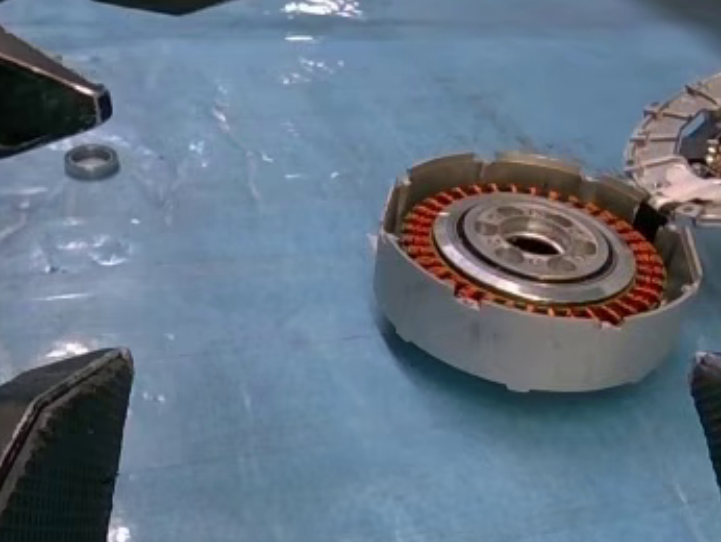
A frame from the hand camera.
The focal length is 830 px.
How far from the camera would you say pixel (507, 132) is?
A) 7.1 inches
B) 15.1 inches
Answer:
B)
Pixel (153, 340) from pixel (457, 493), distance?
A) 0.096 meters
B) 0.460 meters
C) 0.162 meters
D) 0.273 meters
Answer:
A)
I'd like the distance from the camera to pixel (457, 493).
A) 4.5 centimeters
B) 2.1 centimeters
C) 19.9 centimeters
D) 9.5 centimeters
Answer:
C)
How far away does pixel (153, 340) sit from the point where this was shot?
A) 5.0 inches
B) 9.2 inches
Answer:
B)
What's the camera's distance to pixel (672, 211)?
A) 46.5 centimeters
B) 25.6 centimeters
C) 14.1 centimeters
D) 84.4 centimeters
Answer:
B)
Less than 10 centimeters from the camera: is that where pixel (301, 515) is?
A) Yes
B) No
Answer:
B)
